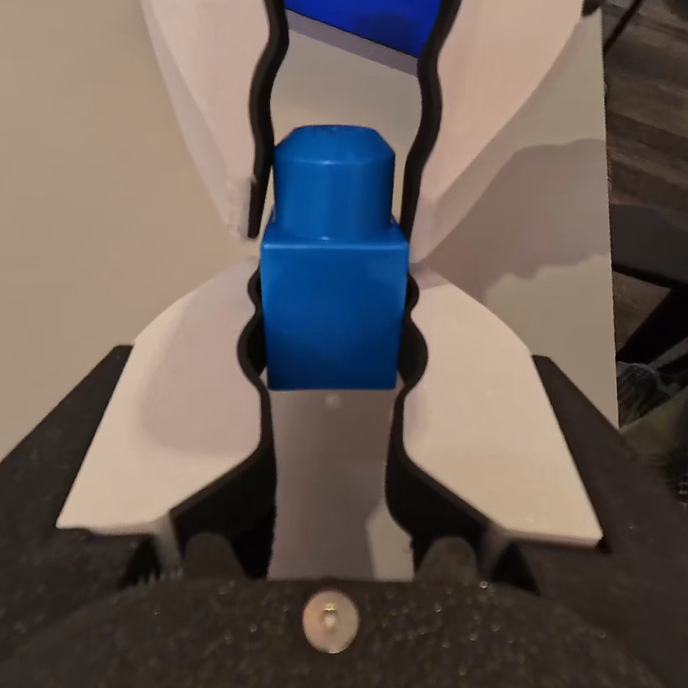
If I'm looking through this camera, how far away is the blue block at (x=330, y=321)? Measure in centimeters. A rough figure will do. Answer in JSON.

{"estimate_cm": 10}

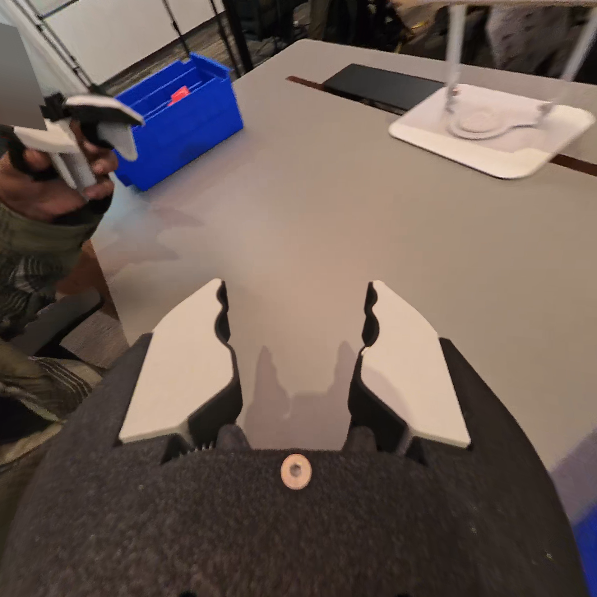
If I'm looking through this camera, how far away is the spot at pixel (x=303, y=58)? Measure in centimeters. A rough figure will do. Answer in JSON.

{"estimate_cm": 66}

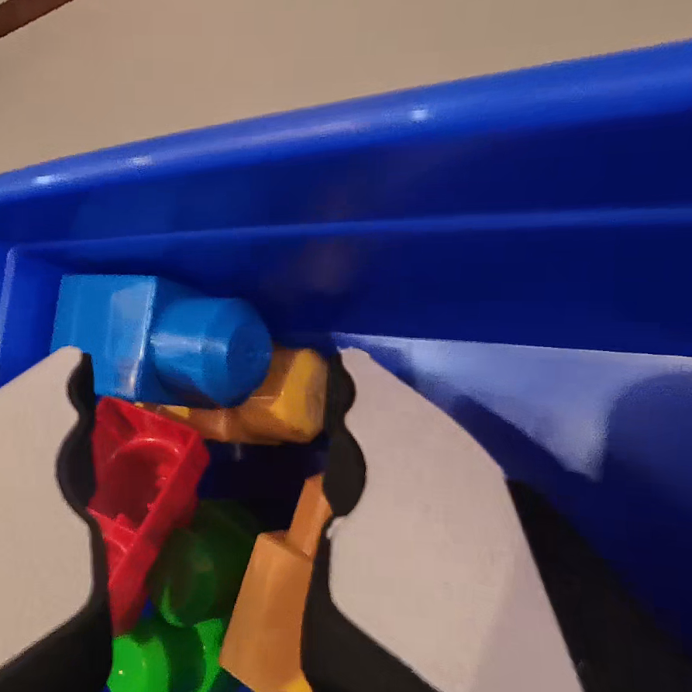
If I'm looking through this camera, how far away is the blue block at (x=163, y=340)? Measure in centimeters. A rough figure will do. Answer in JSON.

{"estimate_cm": 14}

